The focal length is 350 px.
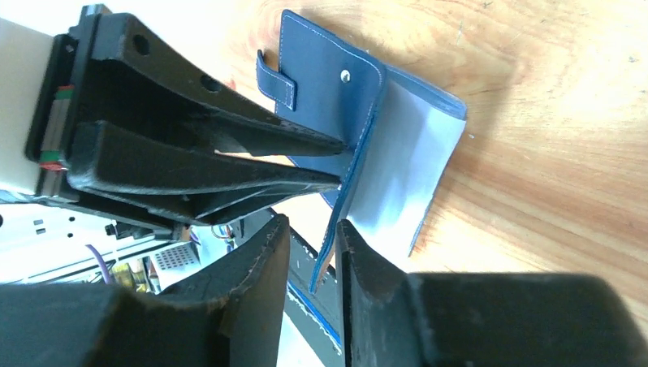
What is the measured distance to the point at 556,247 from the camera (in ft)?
0.41

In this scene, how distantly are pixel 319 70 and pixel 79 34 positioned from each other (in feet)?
0.40

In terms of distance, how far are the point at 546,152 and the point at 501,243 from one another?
0.143 feet

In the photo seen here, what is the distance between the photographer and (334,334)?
1.011 ft

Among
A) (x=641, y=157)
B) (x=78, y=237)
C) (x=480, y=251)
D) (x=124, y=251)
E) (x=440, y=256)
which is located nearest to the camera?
(x=641, y=157)

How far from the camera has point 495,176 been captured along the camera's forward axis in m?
0.14

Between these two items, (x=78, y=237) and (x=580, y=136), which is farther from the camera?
(x=78, y=237)

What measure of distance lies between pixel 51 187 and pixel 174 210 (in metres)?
0.05

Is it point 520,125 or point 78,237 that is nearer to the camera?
point 520,125

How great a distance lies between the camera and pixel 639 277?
0.11 m

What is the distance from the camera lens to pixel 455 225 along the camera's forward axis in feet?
0.53

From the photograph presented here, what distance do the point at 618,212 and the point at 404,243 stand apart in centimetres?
10.0

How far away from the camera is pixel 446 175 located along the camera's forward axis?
16.0 cm

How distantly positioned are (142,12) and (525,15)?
27.50 inches

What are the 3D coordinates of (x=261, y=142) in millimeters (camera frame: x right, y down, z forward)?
(-34, -22, 189)

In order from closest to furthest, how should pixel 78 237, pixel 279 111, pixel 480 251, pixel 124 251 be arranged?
pixel 480 251
pixel 279 111
pixel 78 237
pixel 124 251

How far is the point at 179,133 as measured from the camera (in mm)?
174

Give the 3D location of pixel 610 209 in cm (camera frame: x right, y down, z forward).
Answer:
(9.0, 0.8, 10.8)

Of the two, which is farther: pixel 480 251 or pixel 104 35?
pixel 480 251

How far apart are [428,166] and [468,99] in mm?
36

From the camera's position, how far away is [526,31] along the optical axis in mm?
115

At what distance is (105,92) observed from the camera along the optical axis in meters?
0.13

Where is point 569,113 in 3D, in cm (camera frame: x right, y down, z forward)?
(7.9, -2.3, 11.1)
